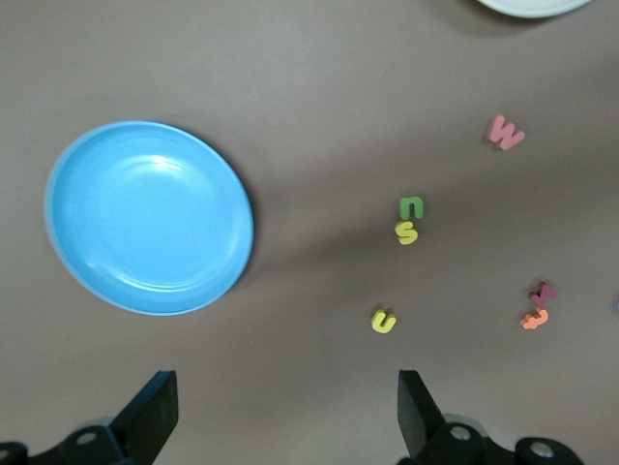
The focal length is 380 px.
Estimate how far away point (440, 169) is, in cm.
38.3
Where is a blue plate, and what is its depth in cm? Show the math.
Pixel: (149, 223)
Edge pixels: (60, 159), (238, 277)
Size in pixels = √((238 − 60)² + (277 − 159)²) = 214 px
Real size ≈ 19.9 cm
Distance from the camera = focal length × real size / size in pixels = 380 × 19.9 / 214 = 35.3 cm
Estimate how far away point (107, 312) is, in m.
0.422
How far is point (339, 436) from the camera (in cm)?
48.7
